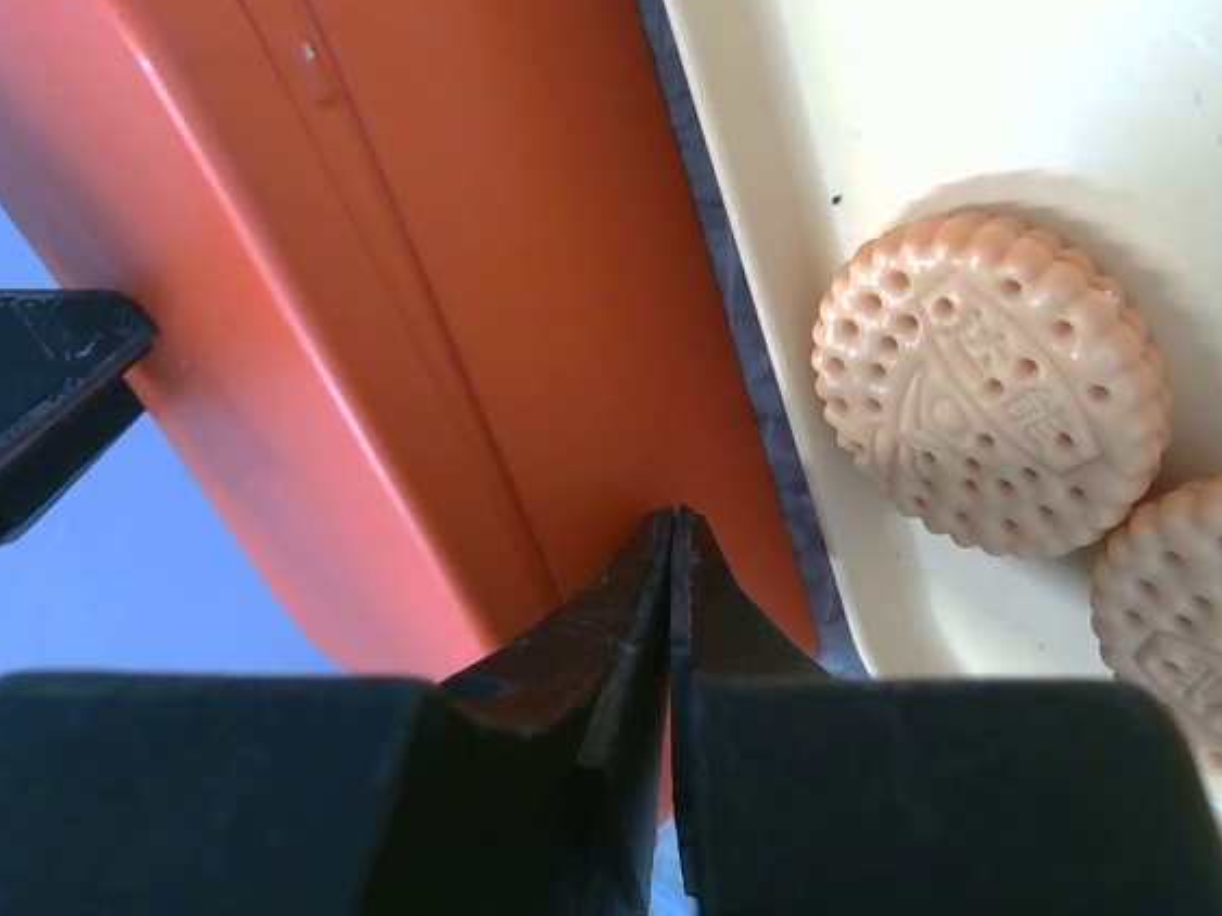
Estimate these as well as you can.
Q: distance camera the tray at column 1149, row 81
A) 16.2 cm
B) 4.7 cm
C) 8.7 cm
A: C) 8.7 cm
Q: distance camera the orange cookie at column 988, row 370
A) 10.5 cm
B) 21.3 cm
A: A) 10.5 cm
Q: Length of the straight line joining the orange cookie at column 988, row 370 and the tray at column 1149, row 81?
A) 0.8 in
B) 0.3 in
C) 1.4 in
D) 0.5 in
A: C) 1.4 in
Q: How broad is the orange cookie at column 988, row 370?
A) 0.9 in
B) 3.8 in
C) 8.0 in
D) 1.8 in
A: D) 1.8 in
